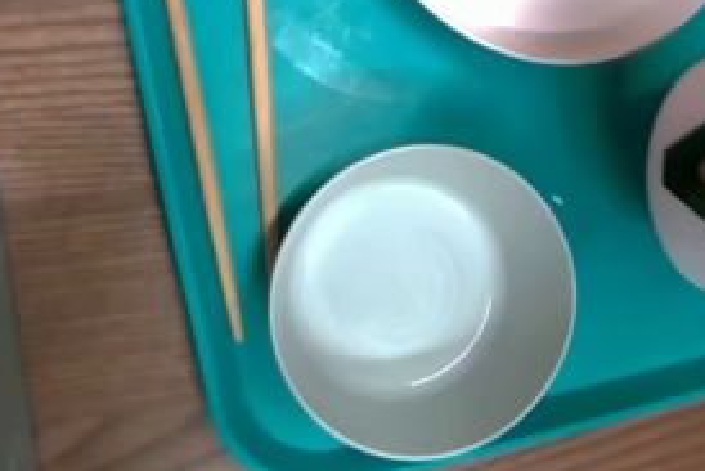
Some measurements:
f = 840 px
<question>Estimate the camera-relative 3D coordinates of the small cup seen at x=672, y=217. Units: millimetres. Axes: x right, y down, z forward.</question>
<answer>(117, -10, 305)</answer>
